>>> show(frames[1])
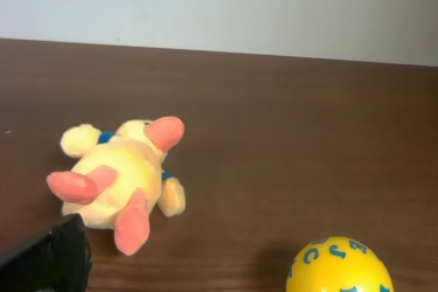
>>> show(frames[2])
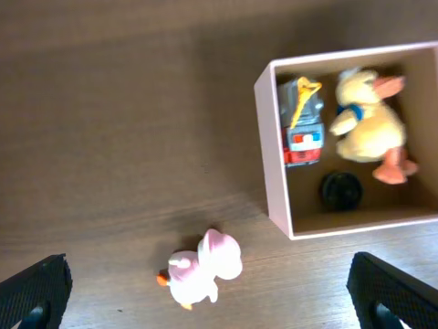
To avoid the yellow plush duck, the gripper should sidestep left.
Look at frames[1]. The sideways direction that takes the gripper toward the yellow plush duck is left.
